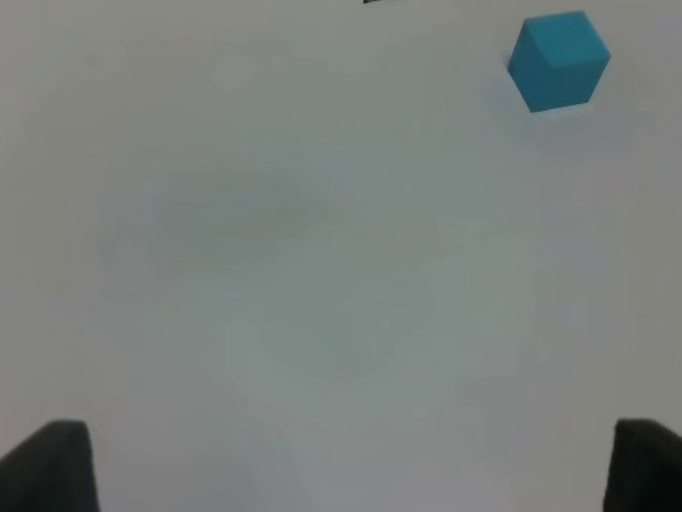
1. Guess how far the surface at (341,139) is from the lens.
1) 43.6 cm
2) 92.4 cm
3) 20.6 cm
1
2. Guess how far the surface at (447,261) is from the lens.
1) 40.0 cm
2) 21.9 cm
1
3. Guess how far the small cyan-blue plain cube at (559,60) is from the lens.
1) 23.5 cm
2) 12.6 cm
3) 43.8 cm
3
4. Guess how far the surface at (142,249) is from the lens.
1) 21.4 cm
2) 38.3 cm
2
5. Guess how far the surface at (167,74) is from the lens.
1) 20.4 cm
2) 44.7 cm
2
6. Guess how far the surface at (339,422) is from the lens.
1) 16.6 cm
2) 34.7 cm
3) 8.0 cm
2
